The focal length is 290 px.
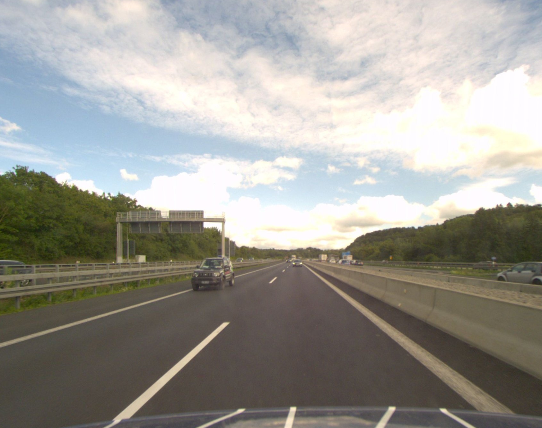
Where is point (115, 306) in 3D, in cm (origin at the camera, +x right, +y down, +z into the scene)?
(-584, 355, 1112)

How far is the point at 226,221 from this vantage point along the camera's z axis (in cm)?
4610

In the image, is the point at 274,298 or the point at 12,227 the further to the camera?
the point at 12,227

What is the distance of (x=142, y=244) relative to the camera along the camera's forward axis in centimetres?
6159

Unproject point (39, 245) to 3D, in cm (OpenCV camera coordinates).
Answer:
(-2665, 397, 3597)

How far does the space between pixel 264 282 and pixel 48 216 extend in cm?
3364

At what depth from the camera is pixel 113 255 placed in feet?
171

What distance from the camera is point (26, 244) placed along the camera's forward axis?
3649 cm

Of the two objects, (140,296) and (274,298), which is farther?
(140,296)

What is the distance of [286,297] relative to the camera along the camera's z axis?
12.1m

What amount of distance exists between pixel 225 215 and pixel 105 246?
19.8m

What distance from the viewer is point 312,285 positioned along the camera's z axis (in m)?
16.8

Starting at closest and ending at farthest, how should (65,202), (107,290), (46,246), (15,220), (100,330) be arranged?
(100,330)
(107,290)
(15,220)
(46,246)
(65,202)

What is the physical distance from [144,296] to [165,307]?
4145 mm

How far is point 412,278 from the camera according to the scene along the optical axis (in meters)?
12.7

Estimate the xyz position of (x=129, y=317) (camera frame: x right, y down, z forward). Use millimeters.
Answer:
(-4237, 3155, 8772)

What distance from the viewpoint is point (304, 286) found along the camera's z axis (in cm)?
1644

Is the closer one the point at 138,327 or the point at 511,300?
the point at 511,300

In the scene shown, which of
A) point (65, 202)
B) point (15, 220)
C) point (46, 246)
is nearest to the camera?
point (15, 220)

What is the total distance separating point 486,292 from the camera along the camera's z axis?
7.60 metres

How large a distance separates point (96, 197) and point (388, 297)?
5660 centimetres

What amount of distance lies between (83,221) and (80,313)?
39.5 metres

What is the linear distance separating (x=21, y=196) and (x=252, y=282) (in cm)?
2935
